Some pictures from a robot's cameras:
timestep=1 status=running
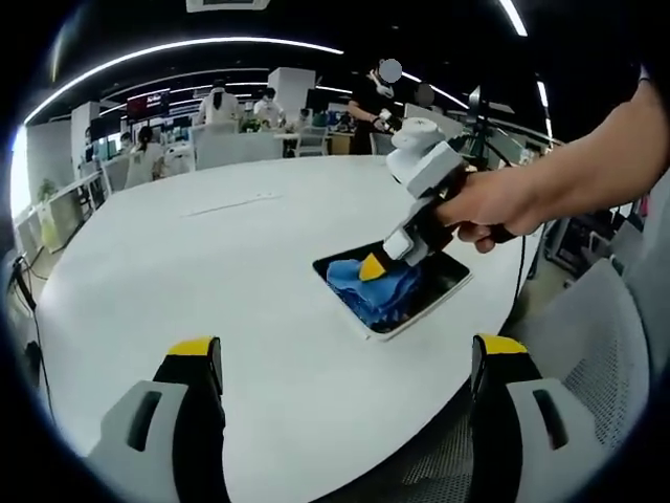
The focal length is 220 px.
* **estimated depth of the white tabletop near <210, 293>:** 27.8 centimetres.
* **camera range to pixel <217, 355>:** 8.9 centimetres.
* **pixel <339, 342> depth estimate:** 23.4 centimetres.
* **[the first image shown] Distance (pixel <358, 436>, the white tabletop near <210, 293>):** 26.6 centimetres.
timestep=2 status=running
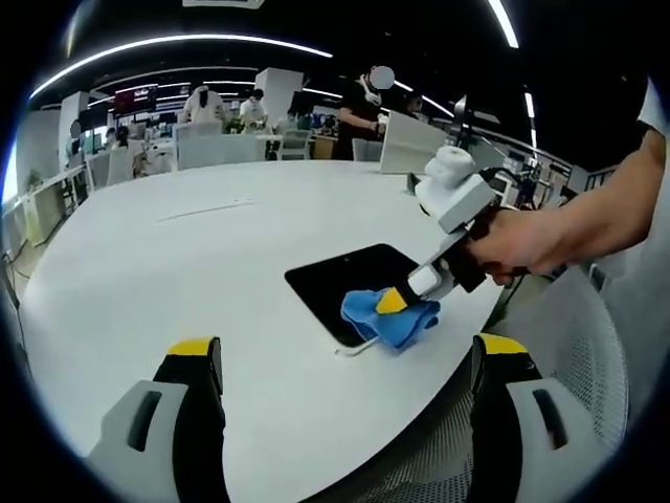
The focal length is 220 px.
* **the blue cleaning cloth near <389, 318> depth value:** 24.7 centimetres.
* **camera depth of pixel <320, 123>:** 424.3 centimetres.
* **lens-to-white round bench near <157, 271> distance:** 29.2 centimetres.
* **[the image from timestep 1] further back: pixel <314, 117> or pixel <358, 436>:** Pixel <314, 117>.
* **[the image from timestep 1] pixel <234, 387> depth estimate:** 17.2 centimetres.
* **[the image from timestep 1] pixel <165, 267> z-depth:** 31.4 centimetres.
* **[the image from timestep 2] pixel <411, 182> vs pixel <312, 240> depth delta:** 44.2 centimetres.
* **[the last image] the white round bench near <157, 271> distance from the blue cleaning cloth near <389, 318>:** 38.9 centimetres.
